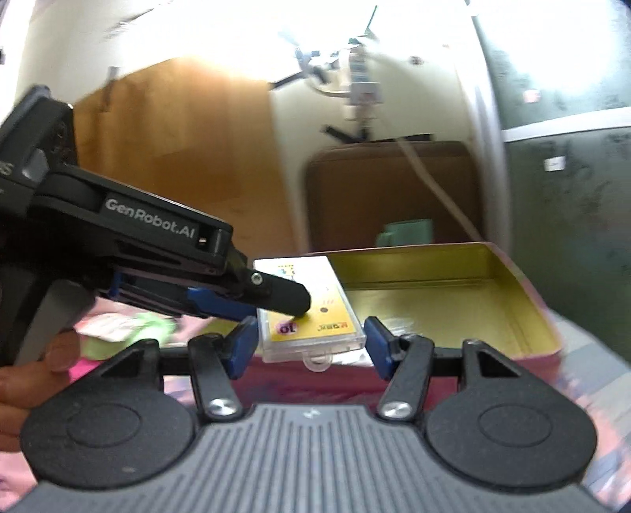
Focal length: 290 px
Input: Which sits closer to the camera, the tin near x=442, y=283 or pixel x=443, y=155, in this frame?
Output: the tin near x=442, y=283
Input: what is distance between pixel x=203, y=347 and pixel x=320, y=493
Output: ~6.1 cm
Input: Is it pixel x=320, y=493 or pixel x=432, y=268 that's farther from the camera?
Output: pixel x=432, y=268
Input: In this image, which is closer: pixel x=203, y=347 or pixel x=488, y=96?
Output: pixel x=203, y=347
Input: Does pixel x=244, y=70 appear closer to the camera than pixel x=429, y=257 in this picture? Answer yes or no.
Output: no
